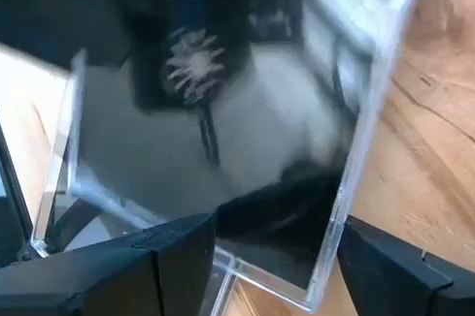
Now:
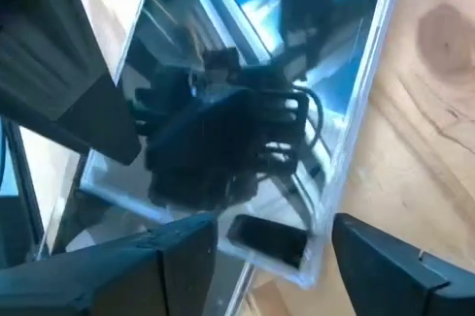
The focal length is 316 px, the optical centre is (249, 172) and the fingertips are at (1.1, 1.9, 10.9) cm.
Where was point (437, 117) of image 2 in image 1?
[411, 87]
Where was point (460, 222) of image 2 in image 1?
[436, 192]
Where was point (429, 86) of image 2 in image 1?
[402, 56]
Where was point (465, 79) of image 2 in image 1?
[436, 44]
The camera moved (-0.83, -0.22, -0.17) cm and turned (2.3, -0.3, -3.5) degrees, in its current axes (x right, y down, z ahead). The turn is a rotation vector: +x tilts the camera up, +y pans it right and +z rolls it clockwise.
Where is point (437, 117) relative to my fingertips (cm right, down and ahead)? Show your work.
In image 1: (411, 87)
Lens distortion: small
With the camera's turn undone = (411, 87) rotated by (-2.3, 0.3, 3.5) degrees = (416, 110)
Disparity in x = 416 - 437 = -21 px
Pixels from centre = 416 - 249 = 167 px
Depth = (focal length * move right - pixels from centre * move ahead) / disparity = (316 * (-0.83) - 167 * (-0.17)) / (-21) = (-262.28 - (-28.39)) / (-21) = -233.89 / (-21) = 11.1 cm
Right of the camera = (x - centre x) * depth / focal length = (437 - 249) * 11.1 / 316 = 6.6 cm
Down from the camera = (y - centre y) * depth / focal length = (117 - 172) * 11.1 / 316 = -1.9 cm
From the fingertips = (right, down, depth) - fingertips = (6.6, -1.9, 11.1) - (1.1, 1.9, 10.9) = (5.5, -3.8, 0.2) cm
Would the fingertips close on that exact spot? no
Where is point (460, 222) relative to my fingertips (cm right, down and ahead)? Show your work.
In image 1: (436, 192)
Lens distortion: small
With the camera's turn undone = (436, 192) rotated by (-2.3, 0.3, 3.5) degrees = (437, 216)
Disparity in x = 437 - 460 = -23 px
Pixels from centre = 437 - 249 = 188 px
Depth = (focal length * move right - pixels from centre * move ahead) / disparity = (316 * (-0.83) - 188 * (-0.17)) / (-23) = (-262.28 - (-31.96)) / (-23) = -230.32 / (-23) = 10.0 cm
Right of the camera = (x - centre x) * depth / focal length = (460 - 249) * 10.0 / 316 = 6.7 cm
Down from the camera = (y - centre y) * depth / focal length = (222 - 172) * 10.0 / 316 = 1.6 cm
From the fingertips = (right, down, depth) - fingertips = (6.7, 1.6, 10.0) - (1.1, 1.9, 10.9) = (5.6, -0.3, -0.9) cm
Would the fingertips close on that exact spot? no
